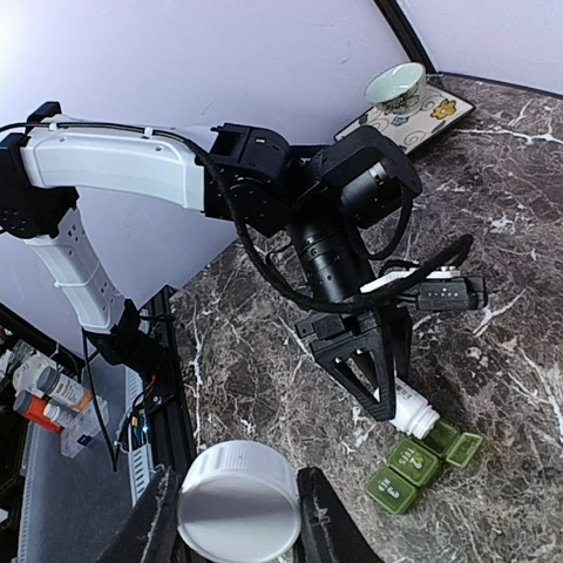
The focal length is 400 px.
Reading the picture like a line of English text, which of the marble or the white bottle cap @ (238,515) would you reach first?
=> the white bottle cap
If a vertical line is drawn on the image halfway between the white bottle cap @ (238,515) and the marble, is the marble to its right or left?
=> right
Would `dist(the white bottle cap @ (238,515)) > dist(the marble)` evaluate to true, with dist measured from the camera?
=> no
